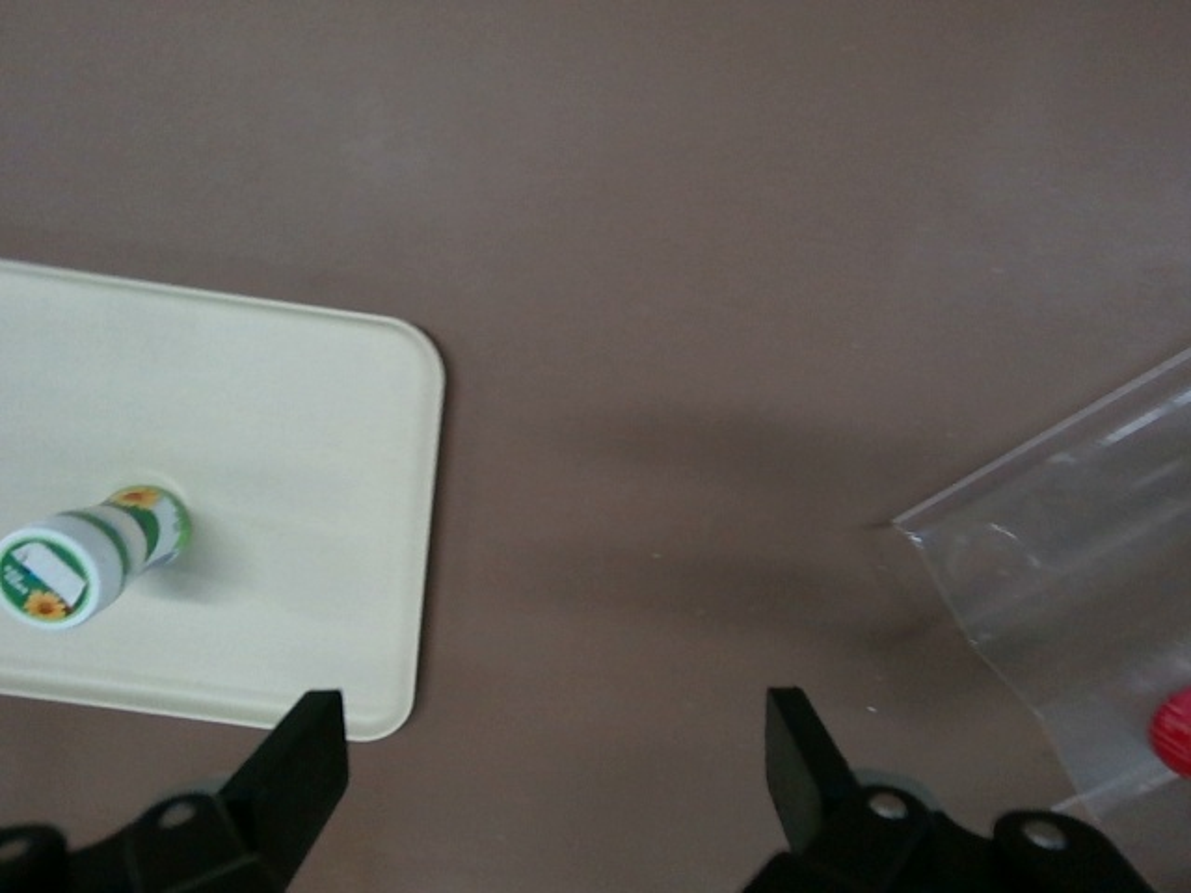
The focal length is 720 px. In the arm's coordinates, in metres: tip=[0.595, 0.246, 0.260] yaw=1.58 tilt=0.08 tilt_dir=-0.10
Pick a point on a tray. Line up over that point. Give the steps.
Tray: pixel (281, 430)
Going straight down, the gripper lands at: (593, 443)
Gap right in the picture ≈ -0.179 m
Gap up in the picture ≈ 0.012 m
Picture right, in the arm's axes = (cos(yaw), sin(yaw)) = (cos(1.58), sin(1.58)) = (-0.009, 1.000)
Picture up, in the arm's axes = (-sin(yaw), cos(yaw)) = (-1.000, -0.009)
Move = gap right * picture right + gap up * picture up = -0.179 * (-0.009, 1.000) + 0.012 * (-1.000, -0.009) = (-0.010, -0.179) m
Target = tip + move = (0.595, 0.246) + (-0.010, -0.179) = (0.585, 0.067) m
Length of the move = sqrt((-0.010)^2 + (-0.179)^2) = 0.179 m
Already lined up (within 0.02 m)? 0.179 >= 0.02, so no
